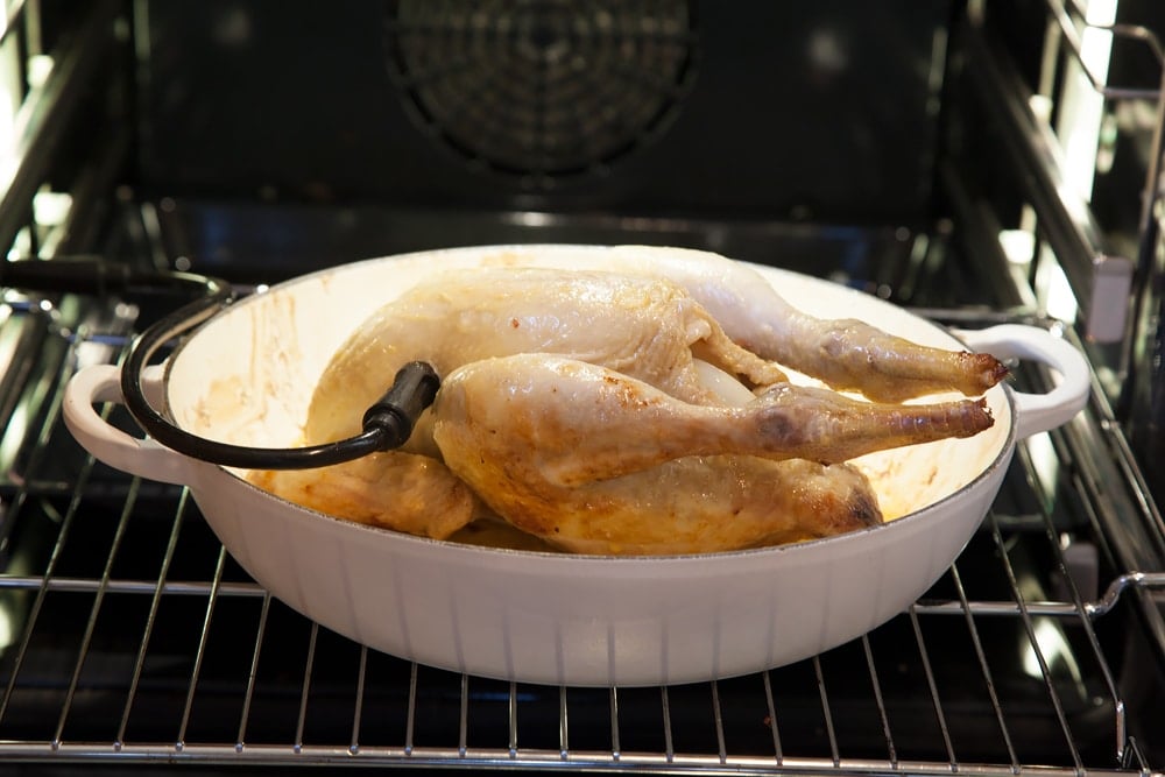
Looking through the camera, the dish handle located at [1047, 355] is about 80.0 cm away.
